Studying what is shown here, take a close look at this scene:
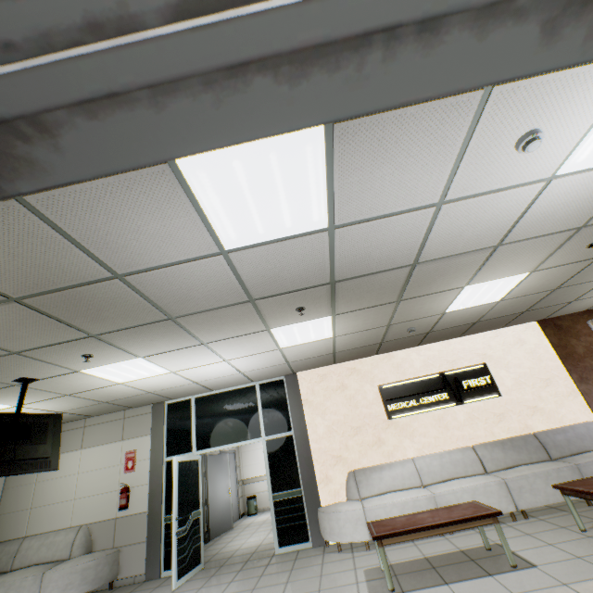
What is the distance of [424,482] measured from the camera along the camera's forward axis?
18.4 ft

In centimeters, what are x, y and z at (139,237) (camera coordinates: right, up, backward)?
(-125, 47, -236)

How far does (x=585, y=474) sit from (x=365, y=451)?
141 inches

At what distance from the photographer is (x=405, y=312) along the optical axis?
4.92 m

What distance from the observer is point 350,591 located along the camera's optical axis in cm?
363

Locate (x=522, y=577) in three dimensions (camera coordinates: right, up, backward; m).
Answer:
(2.40, -3.00, -3.16)

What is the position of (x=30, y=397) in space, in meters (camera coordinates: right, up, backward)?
(-4.65, -1.75, -5.18)

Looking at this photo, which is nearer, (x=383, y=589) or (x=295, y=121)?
(x=295, y=121)

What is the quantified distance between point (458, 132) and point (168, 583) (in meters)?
7.84

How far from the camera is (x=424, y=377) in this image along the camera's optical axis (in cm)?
667

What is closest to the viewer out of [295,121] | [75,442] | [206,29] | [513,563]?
[206,29]

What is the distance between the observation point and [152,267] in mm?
2729

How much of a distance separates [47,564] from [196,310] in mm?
6298

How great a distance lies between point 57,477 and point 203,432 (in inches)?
135

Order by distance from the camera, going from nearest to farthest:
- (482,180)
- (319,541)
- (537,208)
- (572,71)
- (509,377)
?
(572,71) → (482,180) → (537,208) → (319,541) → (509,377)

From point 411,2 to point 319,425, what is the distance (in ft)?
22.8

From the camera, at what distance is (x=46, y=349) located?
374cm

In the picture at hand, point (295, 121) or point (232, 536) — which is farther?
point (232, 536)

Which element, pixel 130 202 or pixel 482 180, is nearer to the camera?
pixel 130 202

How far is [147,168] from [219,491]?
9.65 metres

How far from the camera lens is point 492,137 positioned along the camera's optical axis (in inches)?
84.0

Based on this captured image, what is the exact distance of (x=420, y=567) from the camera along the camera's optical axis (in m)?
3.88

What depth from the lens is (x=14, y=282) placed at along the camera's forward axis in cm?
254
